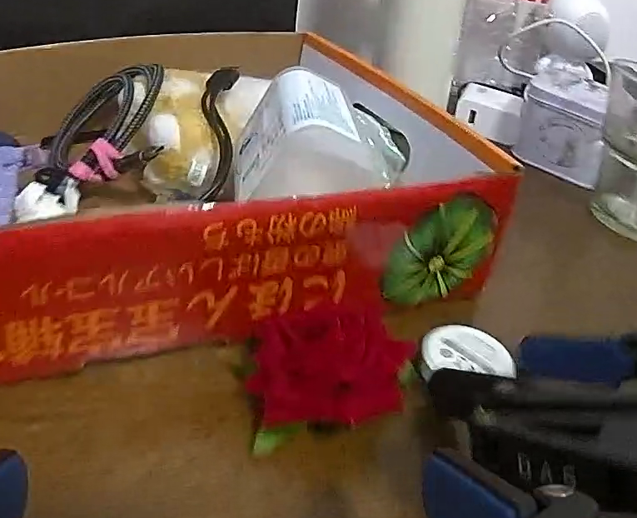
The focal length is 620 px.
[request] Please report the distance between the lens and the surface at [56, 480]. Report lengths in cm. Just the number.
[reply] 18.0
[request] distance from camera to the surface at [124, 155]? Report lengths in cm. Just the number.
[reply] 30.5
[request] How far from the camera would you say the surface at [38, 72] is? Report lengths in cm. Just the number.
[reply] 35.3
